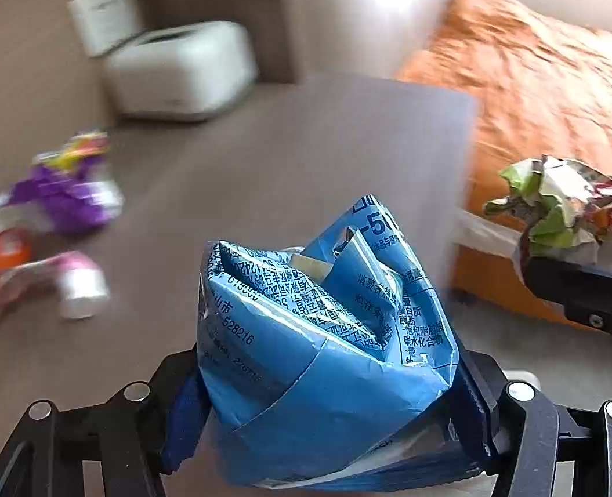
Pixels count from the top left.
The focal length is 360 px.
Is the spot at [71, 238] nearer to the point the photo was taken from than the crumpled blue wrapper at [318, 345]? If something is missing from the image, reply 'not visible'.
no
Depth of the purple wrapper from the viewer (cm)? If something is missing from the image, reply 'not visible'.
23.7
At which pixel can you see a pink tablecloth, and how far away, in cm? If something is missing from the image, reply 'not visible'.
not visible
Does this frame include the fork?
no
the depth at the spot at [166, 157] (cm)?
34.3
